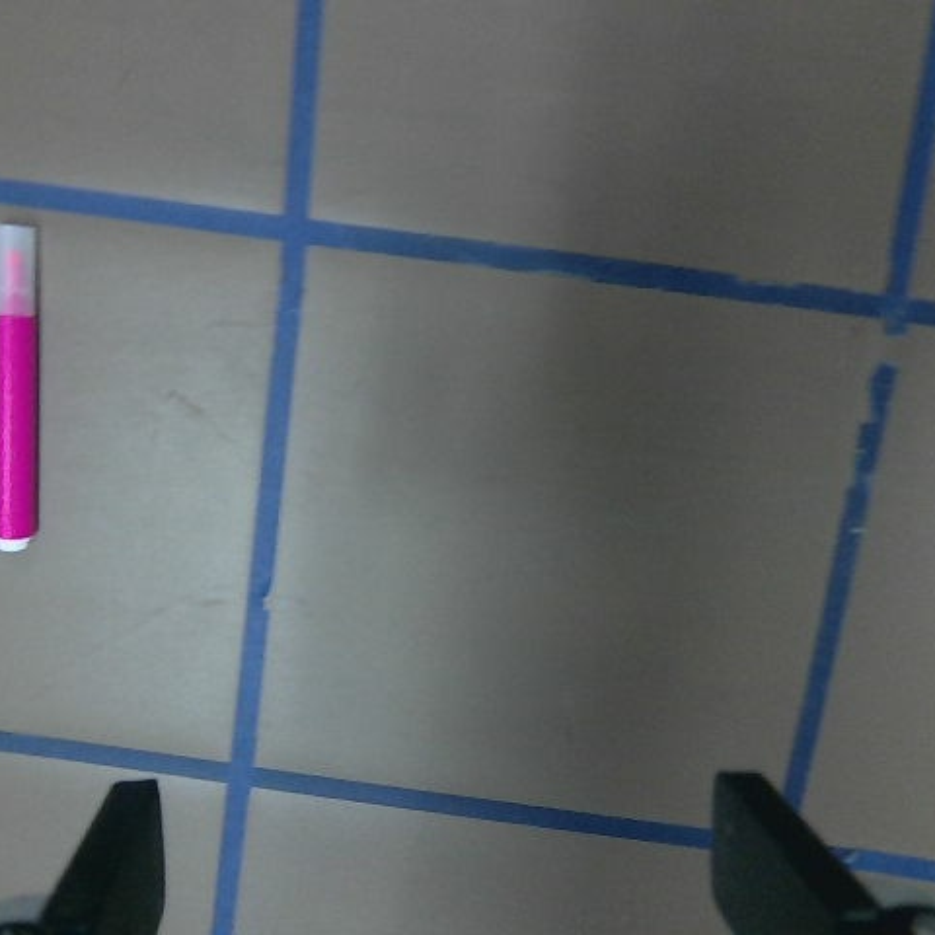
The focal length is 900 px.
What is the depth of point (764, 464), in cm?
37.3
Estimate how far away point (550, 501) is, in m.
0.38
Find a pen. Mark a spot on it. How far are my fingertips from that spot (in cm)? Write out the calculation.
Where the fingertips would meet: pixel (431, 795), depth ~ 16.0 cm
Pen: pixel (16, 390), depth ~ 36.5 cm
Forward = object depth - fingertip depth = 36.5 - 16.0 = 20.5 cm
Right of the fingertips ~ -15.2 cm
Down from the fingertips ~ -9.0 cm
Total distance = sqrt(forward**2 + right**2 + down**2) = sqrt(20.5**2 + (-15.2)**2 + (-9.0)**2) = 27.1 cm
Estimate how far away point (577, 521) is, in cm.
37.9
